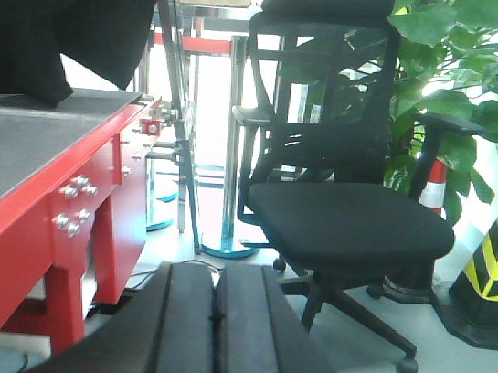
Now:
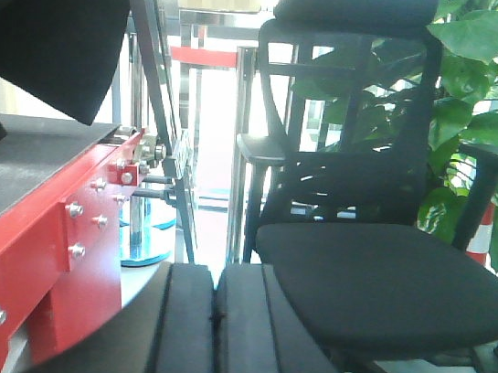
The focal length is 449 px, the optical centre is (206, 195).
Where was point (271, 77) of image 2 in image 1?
[260, 62]
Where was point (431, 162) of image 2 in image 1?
[392, 130]
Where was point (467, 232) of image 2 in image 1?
[419, 186]
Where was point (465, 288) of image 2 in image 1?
[412, 223]
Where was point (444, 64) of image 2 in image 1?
[402, 48]
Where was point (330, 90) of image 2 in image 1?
[311, 74]
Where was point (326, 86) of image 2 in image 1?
[308, 70]
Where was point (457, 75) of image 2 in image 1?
[412, 57]
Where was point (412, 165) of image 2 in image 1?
[376, 132]
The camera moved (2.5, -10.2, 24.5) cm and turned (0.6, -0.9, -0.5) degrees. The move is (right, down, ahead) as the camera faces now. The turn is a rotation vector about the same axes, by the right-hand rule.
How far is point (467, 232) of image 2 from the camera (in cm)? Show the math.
Match in image 1: (419, 186)
Lens distortion: small
Without the rotation = (419, 186) rotated by (-0.6, 0.9, 0.5) degrees = (428, 193)
Disparity in x = 428 − 467 = -39 px
Pixels from centre = 428 − 206 = 222 px
Depth = (focal length × move right − pixels from centre × move ahead) / disparity = (449 × 2.5 − 222 × 24.5) / (-39) = (1122.5 − 5439) / (-39) = -4316.5 / (-39) = 110.7 cm
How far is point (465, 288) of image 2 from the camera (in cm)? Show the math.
Match in image 1: (412, 223)
Lens distortion: small
Without the rotation = (412, 223) rotated by (-0.6, 0.9, 0.5) degrees = (420, 230)
Disparity in y = 230 − 288 = -58 px
Pixels from centre = 230 − 195 = 35 px
Depth = (focal length × move down − pixels from centre × move ahead) / disparity = (449 × (-10.2) − 35 × 24.5) / (-58) = (-4579.8 − 857.5) / (-58) = -5437.3 / (-58) = 93.7 cm
